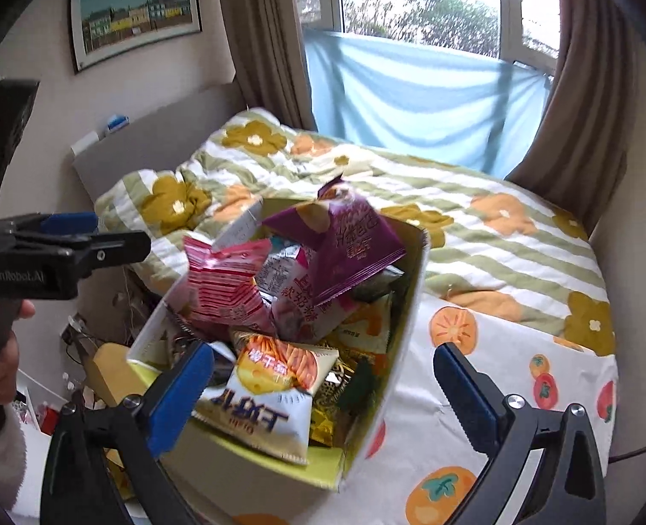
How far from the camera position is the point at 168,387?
75 mm

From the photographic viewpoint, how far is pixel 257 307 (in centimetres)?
25.5

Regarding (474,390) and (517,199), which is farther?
(517,199)

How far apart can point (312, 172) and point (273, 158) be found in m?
0.195

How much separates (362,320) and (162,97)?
133.0 cm

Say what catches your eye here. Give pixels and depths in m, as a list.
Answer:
- cheese-stick bag (274, 389): 0.177 m
- purple bag (342, 253): 0.264 m
- persimmon cloth (512, 364): 0.277 m
- pink bag (222, 287): 0.250 m

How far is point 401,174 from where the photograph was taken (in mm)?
954

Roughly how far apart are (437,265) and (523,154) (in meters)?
1.005

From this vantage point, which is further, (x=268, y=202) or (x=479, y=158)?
(x=479, y=158)

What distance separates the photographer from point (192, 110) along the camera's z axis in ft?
3.347

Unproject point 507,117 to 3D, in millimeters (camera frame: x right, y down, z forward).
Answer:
(905, -722, 903)

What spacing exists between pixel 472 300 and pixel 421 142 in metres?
1.003

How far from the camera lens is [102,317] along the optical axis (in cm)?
77.1

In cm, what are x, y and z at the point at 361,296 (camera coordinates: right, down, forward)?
(4.5, 4.0, 30.4)

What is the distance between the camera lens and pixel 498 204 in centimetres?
81.5

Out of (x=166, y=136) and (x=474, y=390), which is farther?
(x=166, y=136)

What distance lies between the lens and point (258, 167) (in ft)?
3.187

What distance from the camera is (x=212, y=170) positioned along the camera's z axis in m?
0.904
